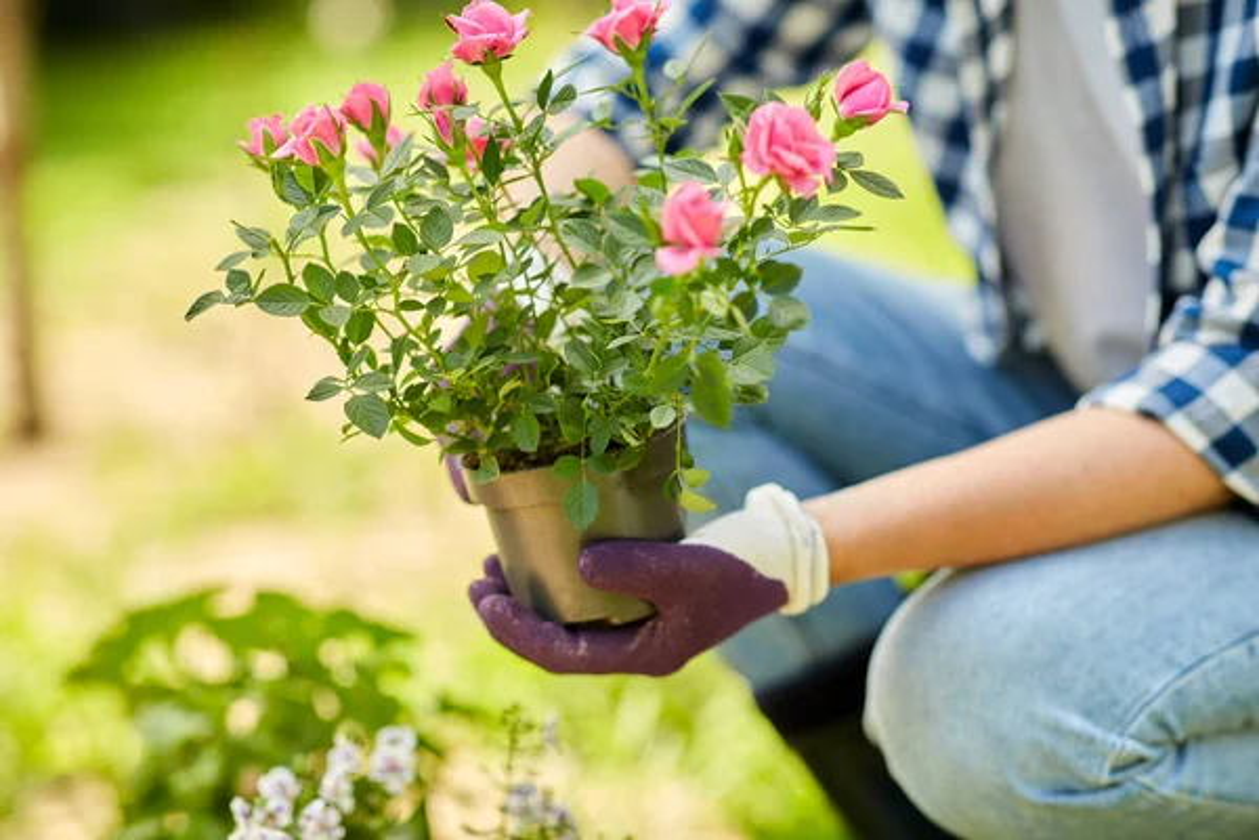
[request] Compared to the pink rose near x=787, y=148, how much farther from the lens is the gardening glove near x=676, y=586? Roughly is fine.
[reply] 0.2 m
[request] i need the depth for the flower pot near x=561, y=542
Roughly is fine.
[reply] 1.3 m
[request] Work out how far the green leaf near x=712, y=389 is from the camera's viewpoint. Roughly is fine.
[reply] 1.2 m
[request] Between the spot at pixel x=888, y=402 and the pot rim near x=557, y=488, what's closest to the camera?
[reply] the pot rim near x=557, y=488
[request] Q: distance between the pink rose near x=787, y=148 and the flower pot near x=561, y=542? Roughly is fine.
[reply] 0.3 m
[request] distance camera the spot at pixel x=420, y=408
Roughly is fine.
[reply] 1.3 m
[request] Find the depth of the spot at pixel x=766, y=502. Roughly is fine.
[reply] 1.4 m
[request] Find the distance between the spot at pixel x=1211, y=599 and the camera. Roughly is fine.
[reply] 1.4 m
